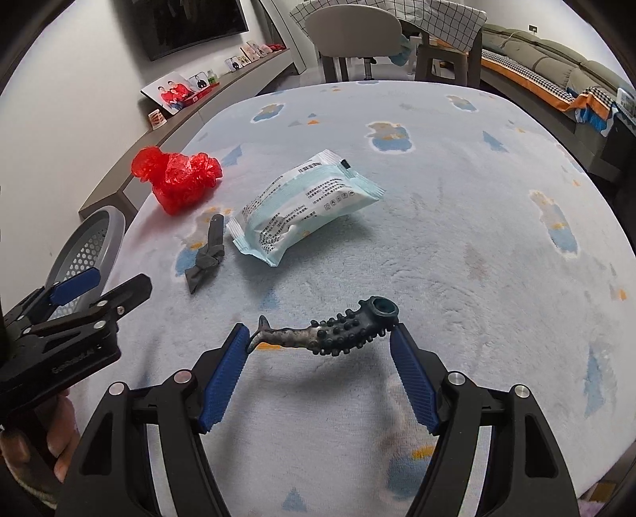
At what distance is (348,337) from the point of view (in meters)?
0.11

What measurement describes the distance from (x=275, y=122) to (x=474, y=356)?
1.262ft

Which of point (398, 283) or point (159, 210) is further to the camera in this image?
point (159, 210)

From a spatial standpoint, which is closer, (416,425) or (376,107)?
(416,425)

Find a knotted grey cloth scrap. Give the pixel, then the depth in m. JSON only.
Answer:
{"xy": [208, 257], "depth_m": 0.172}

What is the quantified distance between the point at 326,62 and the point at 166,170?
3.559 feet

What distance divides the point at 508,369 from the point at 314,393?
0.12m

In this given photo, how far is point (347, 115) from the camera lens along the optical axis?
301 millimetres

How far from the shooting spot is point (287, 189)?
164 millimetres

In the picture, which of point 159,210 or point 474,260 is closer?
point 474,260

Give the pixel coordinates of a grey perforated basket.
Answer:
(95,242)

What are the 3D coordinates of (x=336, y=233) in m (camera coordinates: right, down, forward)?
(0.013, -0.029, 0.184)

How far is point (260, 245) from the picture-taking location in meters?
0.17

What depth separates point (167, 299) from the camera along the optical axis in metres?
0.18

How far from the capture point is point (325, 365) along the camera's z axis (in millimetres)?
134

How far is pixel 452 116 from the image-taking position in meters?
0.28

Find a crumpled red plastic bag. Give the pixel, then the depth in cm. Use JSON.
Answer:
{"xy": [177, 181], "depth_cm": 20.6}

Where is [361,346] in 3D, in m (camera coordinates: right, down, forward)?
(0.020, 0.035, 0.110)

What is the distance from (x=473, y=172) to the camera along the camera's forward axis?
202mm

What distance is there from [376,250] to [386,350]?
2.83 inches
